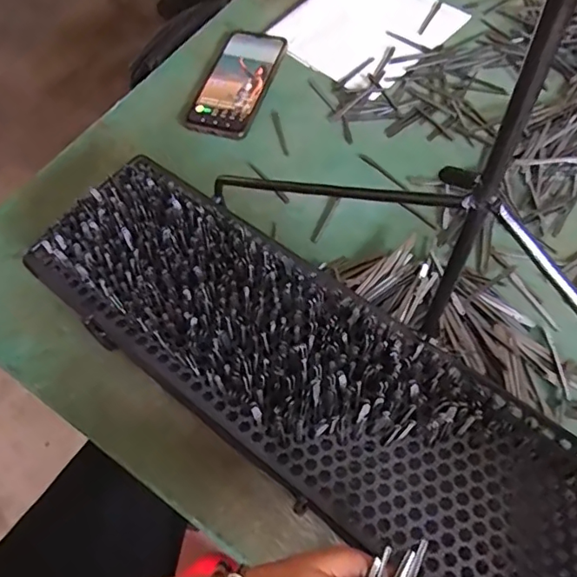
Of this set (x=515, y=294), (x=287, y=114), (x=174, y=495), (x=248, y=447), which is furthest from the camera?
(x=287, y=114)

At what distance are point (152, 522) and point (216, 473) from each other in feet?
0.417

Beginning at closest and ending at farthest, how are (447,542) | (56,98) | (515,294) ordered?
(447,542), (515,294), (56,98)

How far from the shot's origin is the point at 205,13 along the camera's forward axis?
2.224 feet

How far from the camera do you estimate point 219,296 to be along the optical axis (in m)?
0.396

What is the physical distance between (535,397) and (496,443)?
9.8 cm

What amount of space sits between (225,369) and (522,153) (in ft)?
1.280

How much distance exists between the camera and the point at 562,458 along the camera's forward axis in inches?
13.37

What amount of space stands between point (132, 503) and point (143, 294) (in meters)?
0.218

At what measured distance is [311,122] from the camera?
0.591m

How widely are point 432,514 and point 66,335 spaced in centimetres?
34.5

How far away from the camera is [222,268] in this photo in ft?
1.337

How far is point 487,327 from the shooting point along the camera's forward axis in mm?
448

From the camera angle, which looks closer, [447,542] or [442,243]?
[447,542]

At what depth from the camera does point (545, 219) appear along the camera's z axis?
1.660ft

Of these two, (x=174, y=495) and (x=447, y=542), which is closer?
(x=447, y=542)

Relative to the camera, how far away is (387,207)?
1.713 ft

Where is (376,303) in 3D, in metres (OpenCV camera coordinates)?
(0.079, 0.014, 0.464)

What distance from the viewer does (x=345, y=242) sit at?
0.514 m

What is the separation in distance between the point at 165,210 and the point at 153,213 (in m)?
0.011

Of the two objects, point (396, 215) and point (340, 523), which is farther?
point (396, 215)

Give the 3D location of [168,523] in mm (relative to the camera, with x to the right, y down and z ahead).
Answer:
(-111, 218, 482)

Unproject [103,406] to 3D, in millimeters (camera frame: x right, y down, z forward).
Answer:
(-157, 100, 443)
